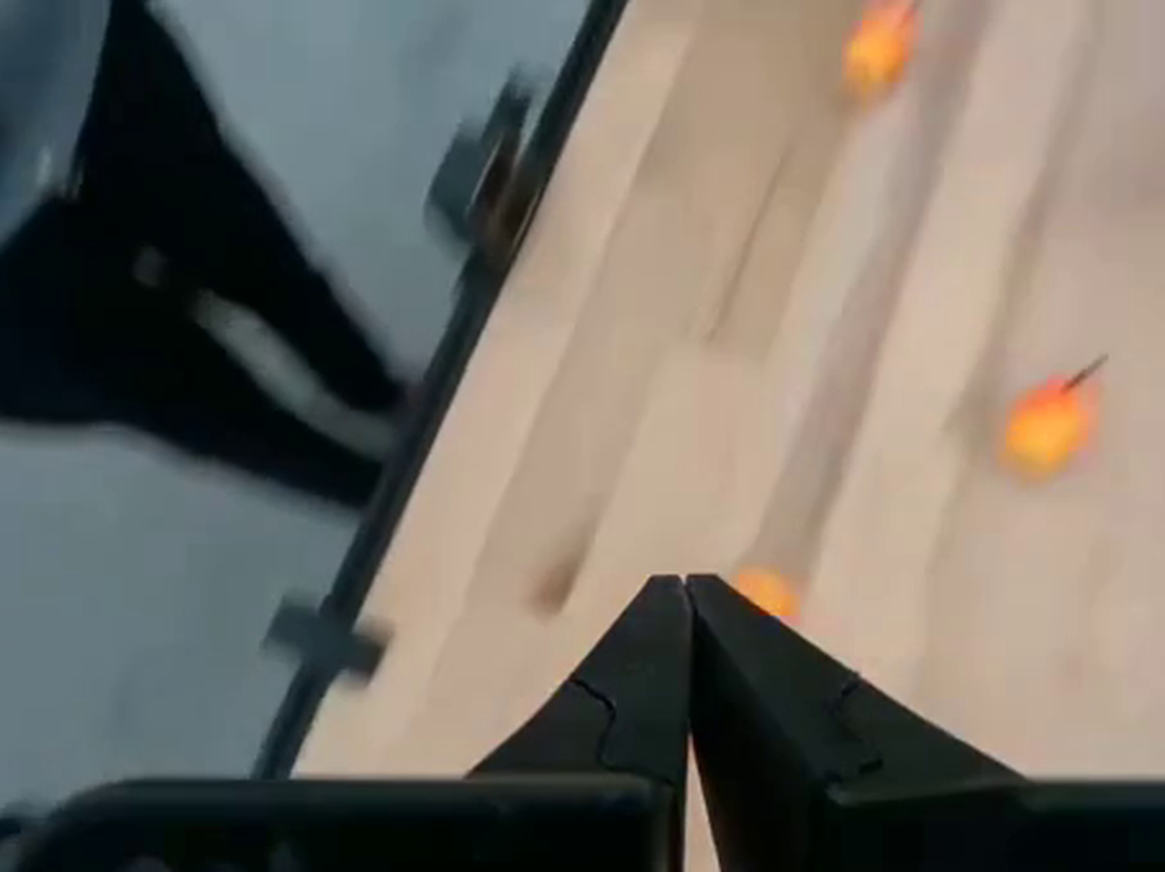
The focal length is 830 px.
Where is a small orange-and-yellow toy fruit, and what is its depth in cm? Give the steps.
Position in the image: (1053, 414)
Opposite edges: (1035, 389), (1087, 442)
Size in the image = sqrt((1087 - 1035)^2 + (442 - 389)^2) = 74 px
Actual size: about 2.9 cm
Distance = focal length * actual size / size in the image = 830 * 2.9 / 74 = 32.5 cm
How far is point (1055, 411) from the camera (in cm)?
31.4
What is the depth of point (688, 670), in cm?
7.8
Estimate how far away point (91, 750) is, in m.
1.352
